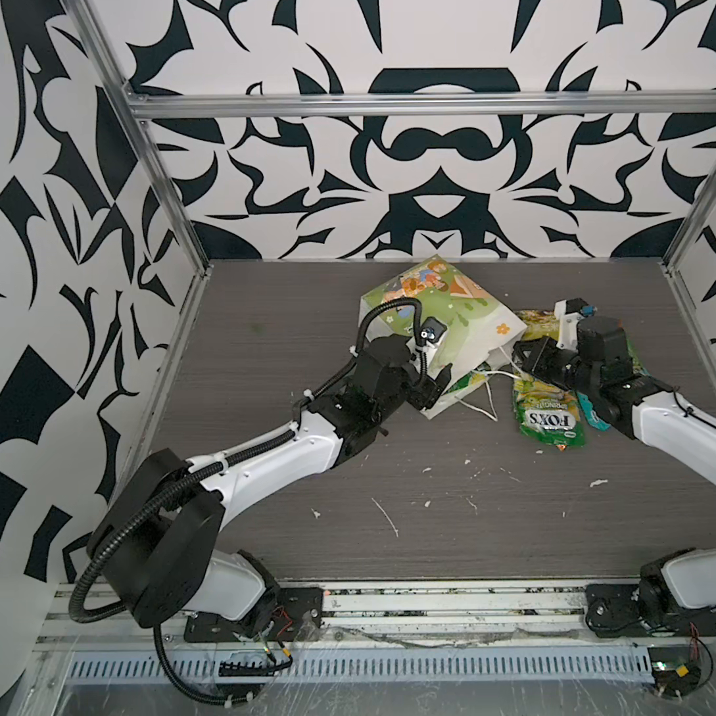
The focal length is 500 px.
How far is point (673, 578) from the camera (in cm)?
64.0
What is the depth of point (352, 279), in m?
1.255
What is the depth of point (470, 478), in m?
0.894
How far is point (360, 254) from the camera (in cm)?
127.2
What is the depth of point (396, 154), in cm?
106.2
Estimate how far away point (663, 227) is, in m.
1.206
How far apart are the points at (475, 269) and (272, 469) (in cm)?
85.0
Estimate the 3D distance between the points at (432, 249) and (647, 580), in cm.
83.1
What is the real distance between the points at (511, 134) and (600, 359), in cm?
55.0
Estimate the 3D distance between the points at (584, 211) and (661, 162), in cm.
18.5
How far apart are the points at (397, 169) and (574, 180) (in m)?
0.398
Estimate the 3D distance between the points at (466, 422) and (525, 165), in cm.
56.5
